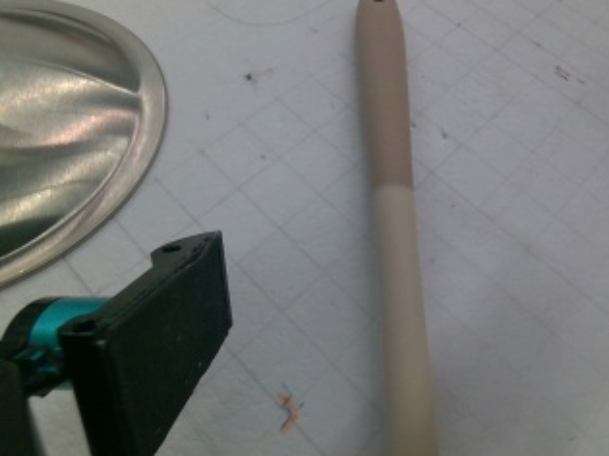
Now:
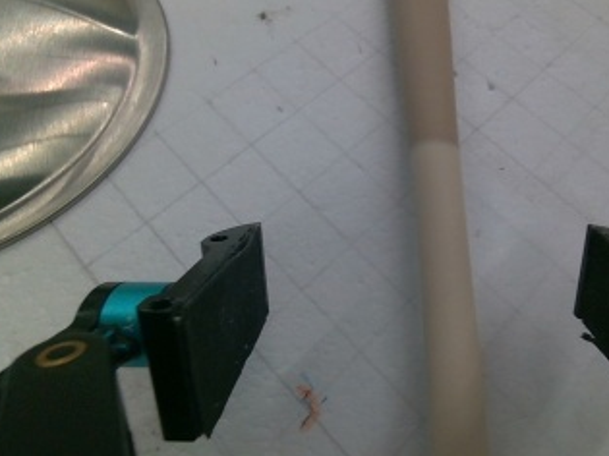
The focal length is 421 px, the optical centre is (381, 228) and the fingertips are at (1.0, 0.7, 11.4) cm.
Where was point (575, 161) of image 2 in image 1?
[514, 198]
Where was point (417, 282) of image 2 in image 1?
[380, 303]
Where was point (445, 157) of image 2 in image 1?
[401, 195]
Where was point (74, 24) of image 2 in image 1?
[86, 84]
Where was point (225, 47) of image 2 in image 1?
[216, 104]
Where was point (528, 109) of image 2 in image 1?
[476, 154]
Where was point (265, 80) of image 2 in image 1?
[251, 132]
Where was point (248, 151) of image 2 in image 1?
[236, 194]
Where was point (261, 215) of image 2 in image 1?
[247, 249]
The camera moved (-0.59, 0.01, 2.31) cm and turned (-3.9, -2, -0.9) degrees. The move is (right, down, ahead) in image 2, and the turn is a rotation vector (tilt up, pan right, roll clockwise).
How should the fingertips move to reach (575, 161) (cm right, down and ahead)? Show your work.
Match in image 1: (514, 198)
Lens distortion: small
With the camera's turn undone = (514, 198) rotated by (3.9, 2, 0.9) degrees = (532, 171)
Shift in x = 532 - 575 = -43 px
Pixels from centre = 532 - 381 = 151 px
Depth = (focal length * move right - pixels from centre * move ahead) / shift = (421 * (-0.59) - 151 * 2.31) / (-43) = (-248.39 - 348.81) / (-43) = -597.2 / (-43) = 13.9 cm
Right of the camera = (x - centre x) * depth / focal length = (575 - 381) * 13.9 / 421 = 6.4 cm
Down from the camera = (y - centre y) * depth / focal length = (161 - 228) * 13.9 / 421 = -2.2 cm
Offset = (right, down, depth) - fingertips = (6.4, -2.2, 13.9) - (1.0, 0.7, 11.4) = (5.4, -2.9, 2.5) cm
Between the fingers? no
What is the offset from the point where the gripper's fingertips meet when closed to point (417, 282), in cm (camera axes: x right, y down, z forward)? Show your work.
Match in image 1: (380, 303)
Lens distortion: small
With the camera's turn undone = (380, 303) rotated by (3.9, 2, 0.9) degrees = (394, 274)
Shift in x = 394 - 417 = -23 px
Pixels from centre = 394 - 381 = 13 px
Depth = (focal length * move right - pixels from centre * move ahead) / shift = (421 * (-0.59) - 13 * 2.31) / (-23) = (-248.39 - 30.03) / (-23) = -278.42 / (-23) = 12.1 cm
Right of the camera = (x - centre x) * depth / focal length = (417 - 381) * 12.1 / 421 = 1.0 cm
Down from the camera = (y - centre y) * depth / focal length = (282 - 228) * 12.1 / 421 = 1.6 cm
Offset = (right, down, depth) - fingertips = (1.0, 1.6, 12.1) - (1.0, 0.7, 11.4) = (0.0, 0.9, 0.7) cm
Between the fingers? maybe
